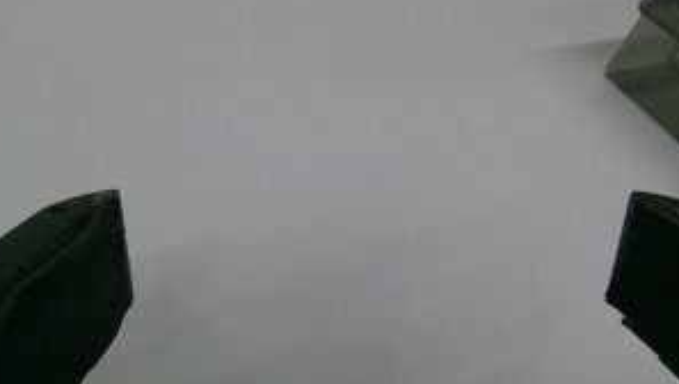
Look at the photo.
1. The spot at pixel (648, 238) vs the spot at pixel (350, 145): is the first one nearer the camera?
Yes
2. How far is the spot at pixel (382, 184) beyond the spot at pixel (19, 241) as seen from the camera in mm?
100
3. What is the Euclidean distance between the spot at pixel (412, 33) and the spot at pixel (648, 238) in mm?
176
4. The spot at pixel (648, 298): less than 100 millimeters from camera?
Yes
